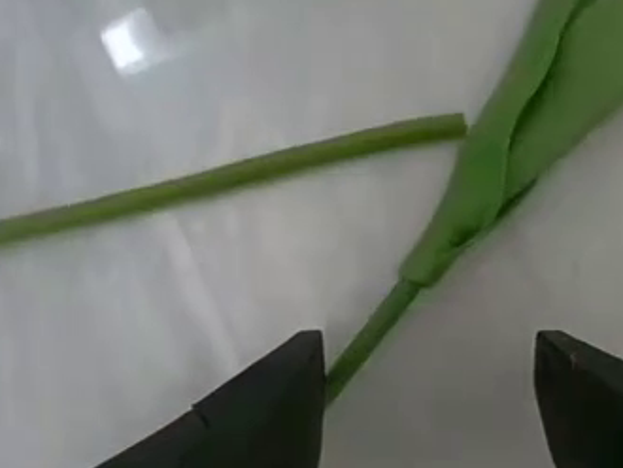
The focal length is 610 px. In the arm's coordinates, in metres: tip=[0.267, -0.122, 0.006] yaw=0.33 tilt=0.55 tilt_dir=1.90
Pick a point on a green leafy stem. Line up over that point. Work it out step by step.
Green leafy stem: pixel (376, 333)
Going straight down, the gripper lands at: (429, 370)
Offset right in the picture ≈ -0.010 m
Offset up in the picture ≈ 0.008 m
Picture right, in the arm's axes = (cos(yaw), sin(yaw)) = (cos(0.33), sin(0.33)) = (0.946, 0.324)
Picture up, in the arm's axes = (-sin(yaw), cos(yaw)) = (-0.324, 0.946)
Move = offset right × picture right + offset up × picture up = -0.010 × (0.946, 0.324) + 0.008 × (-0.324, 0.946) = (-0.012, 0.004) m
New position = tip + move = (0.267, -0.122) + (-0.012, 0.004) = (0.255, -0.118) m
Distance to move = √((-0.012)² + 0.004²) = 0.013 m
Lined up to begin with (within 0.02 m)? 0.013 < 0.02, so yes
